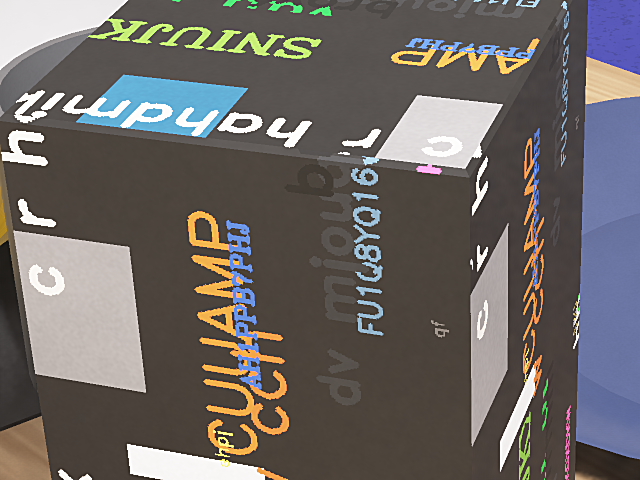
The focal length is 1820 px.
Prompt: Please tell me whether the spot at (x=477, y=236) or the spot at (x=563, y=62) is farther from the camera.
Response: spot at (x=563, y=62)

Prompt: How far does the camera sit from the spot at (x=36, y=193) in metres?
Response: 0.257

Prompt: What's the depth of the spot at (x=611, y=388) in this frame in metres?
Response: 0.518

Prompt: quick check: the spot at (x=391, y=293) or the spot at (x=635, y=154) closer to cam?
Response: spot at (x=391, y=293)

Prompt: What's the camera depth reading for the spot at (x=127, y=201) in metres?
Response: 0.253

